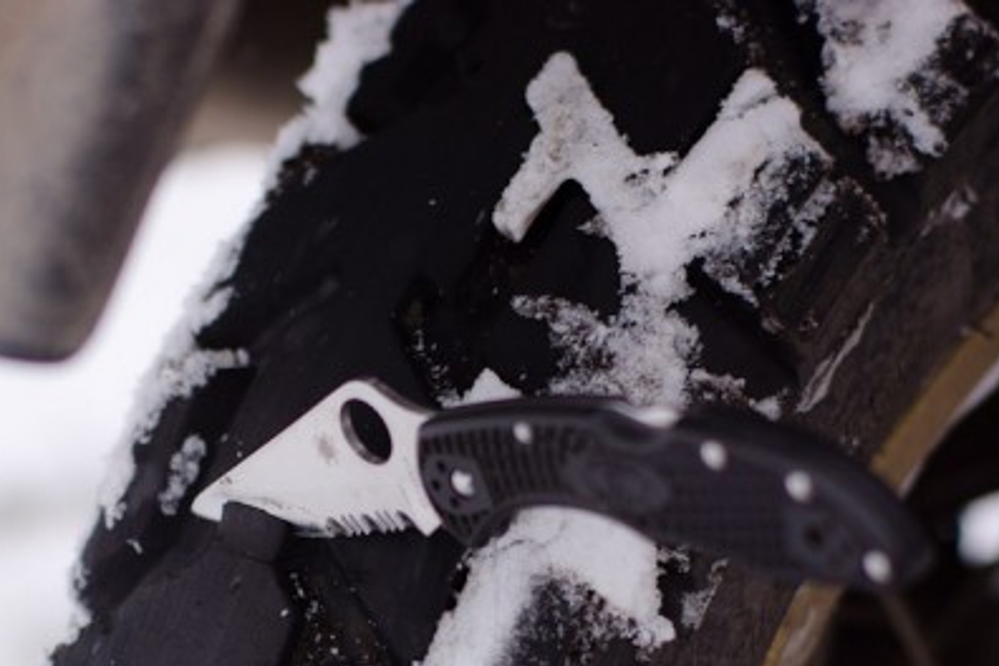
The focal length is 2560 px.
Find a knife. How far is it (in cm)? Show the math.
Pixel: (591, 473)
Endpoints: (213, 483), (914, 518)
Size in pixels = sqrt((914 - 213)^2 + (518 - 483)^2) = 702 px
Real size: about 15.0 cm
Distance = focal length * real size / size in pixels = 2560 * 15.0 / 702 = 54.7 cm
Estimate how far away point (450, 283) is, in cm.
64.4
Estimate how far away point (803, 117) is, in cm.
63.5
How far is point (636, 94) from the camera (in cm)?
64.3
